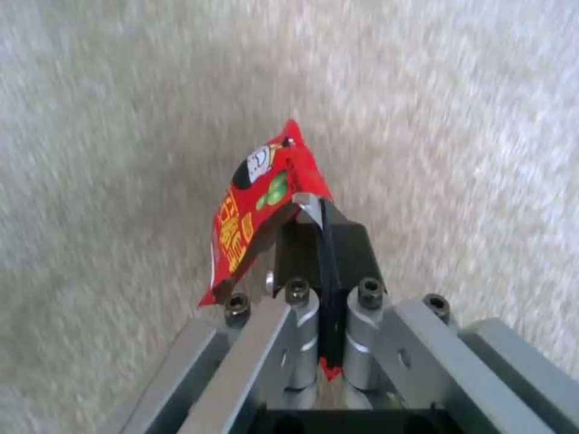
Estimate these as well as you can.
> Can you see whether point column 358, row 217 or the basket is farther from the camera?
no basket in this image
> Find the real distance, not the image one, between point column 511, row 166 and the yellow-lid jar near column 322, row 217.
no yellow-lid jar visible
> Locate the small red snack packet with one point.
column 259, row 205
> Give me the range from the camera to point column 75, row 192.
17.4cm
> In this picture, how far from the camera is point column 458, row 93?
22.0cm
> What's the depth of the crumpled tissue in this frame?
not in view
